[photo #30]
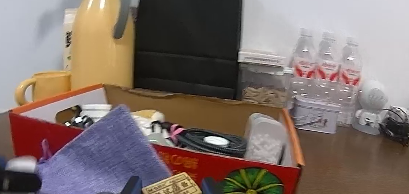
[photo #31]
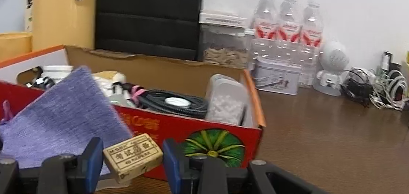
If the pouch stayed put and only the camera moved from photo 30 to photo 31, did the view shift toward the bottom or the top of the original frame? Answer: the bottom
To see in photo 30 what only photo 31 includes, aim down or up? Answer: down
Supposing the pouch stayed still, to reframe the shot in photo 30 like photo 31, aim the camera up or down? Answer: down
